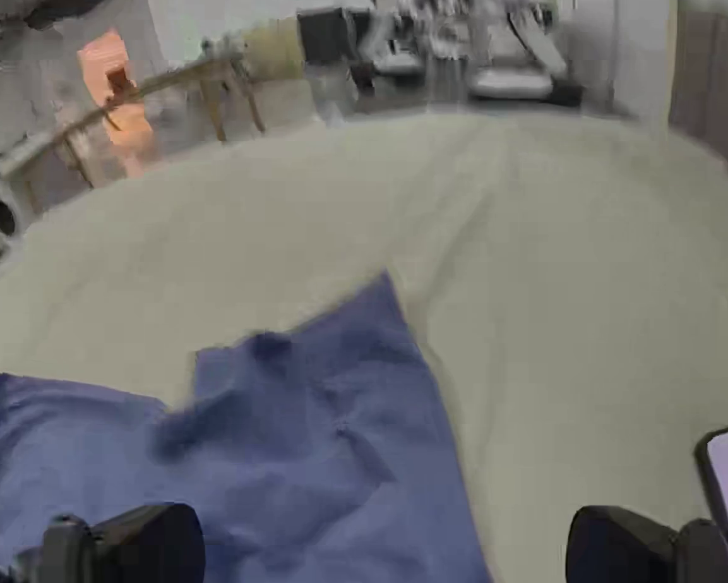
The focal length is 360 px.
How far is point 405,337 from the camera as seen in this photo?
23.7 centimetres

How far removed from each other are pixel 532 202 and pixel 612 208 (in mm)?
91

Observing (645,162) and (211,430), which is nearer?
(211,430)

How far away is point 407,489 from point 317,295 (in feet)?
0.560

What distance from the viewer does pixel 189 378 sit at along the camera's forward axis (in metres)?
0.246

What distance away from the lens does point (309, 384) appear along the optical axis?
223 mm

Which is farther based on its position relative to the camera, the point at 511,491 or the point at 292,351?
the point at 292,351

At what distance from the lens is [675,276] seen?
0.232 metres

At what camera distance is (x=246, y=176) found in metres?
0.571

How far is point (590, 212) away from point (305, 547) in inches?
15.03

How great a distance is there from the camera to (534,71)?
1.707 m

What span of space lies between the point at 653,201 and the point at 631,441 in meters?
0.322

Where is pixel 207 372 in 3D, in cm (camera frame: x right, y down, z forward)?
(-11.6, 5.6, 24.3)

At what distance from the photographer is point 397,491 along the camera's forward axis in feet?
0.527

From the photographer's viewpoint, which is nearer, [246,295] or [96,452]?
[96,452]

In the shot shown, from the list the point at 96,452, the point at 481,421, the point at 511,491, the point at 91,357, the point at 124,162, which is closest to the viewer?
the point at 511,491

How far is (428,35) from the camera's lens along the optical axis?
12.120 ft

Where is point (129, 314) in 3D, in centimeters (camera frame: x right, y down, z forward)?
(-25.0, 1.7, 33.1)

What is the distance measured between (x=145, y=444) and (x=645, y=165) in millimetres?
662

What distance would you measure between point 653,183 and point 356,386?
1.490 feet

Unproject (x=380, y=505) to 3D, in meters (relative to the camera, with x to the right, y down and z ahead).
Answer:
(0.007, 0.106, 0.157)

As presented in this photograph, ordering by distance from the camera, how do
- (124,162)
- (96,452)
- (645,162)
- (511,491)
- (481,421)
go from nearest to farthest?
(511,491) → (481,421) → (96,452) → (645,162) → (124,162)

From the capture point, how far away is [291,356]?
0.243 m
